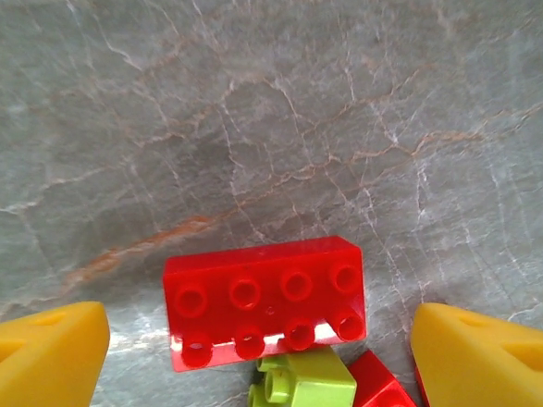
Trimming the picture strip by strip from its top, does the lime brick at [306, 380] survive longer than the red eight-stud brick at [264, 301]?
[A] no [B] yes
[B] yes
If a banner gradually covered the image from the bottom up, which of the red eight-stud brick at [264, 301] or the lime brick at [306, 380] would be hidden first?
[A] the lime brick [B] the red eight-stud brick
[A] the lime brick
